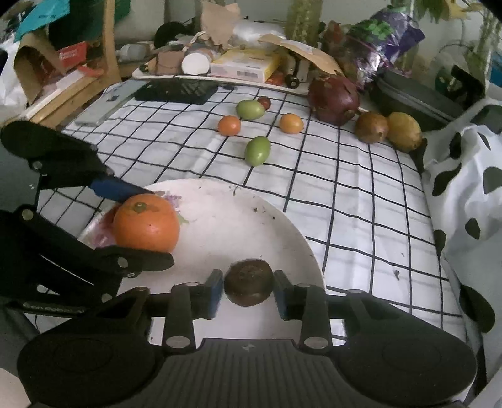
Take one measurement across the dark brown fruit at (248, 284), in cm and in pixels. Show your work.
True span ≈ 2.8 cm
Endpoints: (248, 259), (248, 306)
Span in pixels = 306 - 259 = 47 px
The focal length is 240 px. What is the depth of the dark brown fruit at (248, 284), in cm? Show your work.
Distance = focal length × true span / span in pixels = 240 × 2.8 / 47 = 14.3 cm
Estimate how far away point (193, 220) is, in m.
0.20
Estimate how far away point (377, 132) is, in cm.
26.5
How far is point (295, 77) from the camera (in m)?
0.36
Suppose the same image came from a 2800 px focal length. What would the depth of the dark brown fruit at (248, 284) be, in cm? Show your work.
Distance = focal length × true span / span in pixels = 2800 × 2.8 / 47 = 166.8 cm
